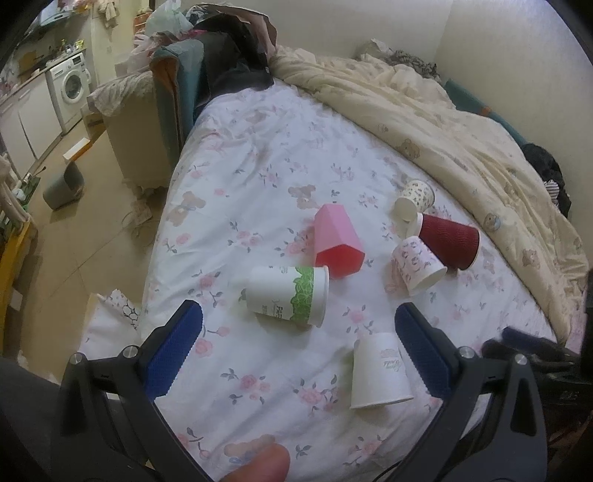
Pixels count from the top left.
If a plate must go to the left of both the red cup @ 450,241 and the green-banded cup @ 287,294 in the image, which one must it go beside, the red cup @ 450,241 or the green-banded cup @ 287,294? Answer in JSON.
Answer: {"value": "the green-banded cup"}
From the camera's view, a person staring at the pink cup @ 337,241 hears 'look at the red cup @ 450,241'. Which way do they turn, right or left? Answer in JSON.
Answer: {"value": "right"}
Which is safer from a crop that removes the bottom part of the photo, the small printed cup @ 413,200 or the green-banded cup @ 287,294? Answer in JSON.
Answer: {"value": "the small printed cup"}
